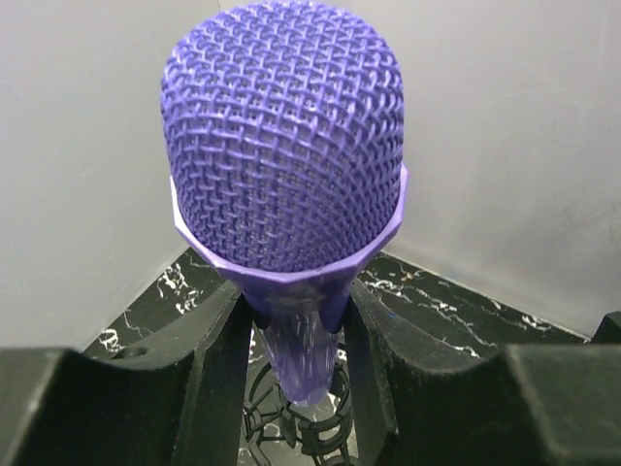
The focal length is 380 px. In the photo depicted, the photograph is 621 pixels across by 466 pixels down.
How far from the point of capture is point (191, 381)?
61 millimetres

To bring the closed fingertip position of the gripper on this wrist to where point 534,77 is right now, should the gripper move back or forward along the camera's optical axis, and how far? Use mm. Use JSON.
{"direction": "forward", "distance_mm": 246}

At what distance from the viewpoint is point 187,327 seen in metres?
0.090

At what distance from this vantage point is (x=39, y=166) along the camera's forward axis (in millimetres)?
448

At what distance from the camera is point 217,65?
0.215ft

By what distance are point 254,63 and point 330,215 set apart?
3.0 cm

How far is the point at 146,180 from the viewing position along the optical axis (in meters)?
0.588

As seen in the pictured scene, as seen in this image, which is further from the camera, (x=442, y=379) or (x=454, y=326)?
(x=454, y=326)

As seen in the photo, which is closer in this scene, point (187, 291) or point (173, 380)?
point (173, 380)

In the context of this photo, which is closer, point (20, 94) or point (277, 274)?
point (277, 274)

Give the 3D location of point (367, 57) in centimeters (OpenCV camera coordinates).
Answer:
(1.1, -3.2, 6.7)

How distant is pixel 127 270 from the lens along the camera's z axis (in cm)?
62.5

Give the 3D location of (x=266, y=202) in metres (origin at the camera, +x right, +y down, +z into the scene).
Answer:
(-0.007, -0.006, 0.069)

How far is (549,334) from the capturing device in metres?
0.563

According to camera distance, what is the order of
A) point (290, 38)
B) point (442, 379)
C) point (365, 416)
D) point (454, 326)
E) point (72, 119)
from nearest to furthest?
point (442, 379), point (290, 38), point (365, 416), point (72, 119), point (454, 326)

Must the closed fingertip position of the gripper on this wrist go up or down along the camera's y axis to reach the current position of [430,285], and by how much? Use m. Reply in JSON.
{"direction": "down", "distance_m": 0.065}

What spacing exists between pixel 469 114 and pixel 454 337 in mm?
322

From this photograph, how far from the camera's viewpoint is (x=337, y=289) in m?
0.093

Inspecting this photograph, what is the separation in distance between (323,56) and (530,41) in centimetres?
41.4

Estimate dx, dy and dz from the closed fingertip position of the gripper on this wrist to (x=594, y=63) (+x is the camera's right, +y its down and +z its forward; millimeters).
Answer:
(273, -179, 201)

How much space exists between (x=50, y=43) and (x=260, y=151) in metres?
0.479

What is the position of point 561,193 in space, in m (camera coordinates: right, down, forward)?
(0.313, -0.051, 0.456)

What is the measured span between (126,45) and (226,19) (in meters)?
0.504

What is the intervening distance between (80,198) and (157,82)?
195 millimetres

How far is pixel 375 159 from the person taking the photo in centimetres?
7.1

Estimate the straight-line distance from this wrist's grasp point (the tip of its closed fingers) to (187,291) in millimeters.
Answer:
551

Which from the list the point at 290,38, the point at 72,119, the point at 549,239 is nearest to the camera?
the point at 290,38
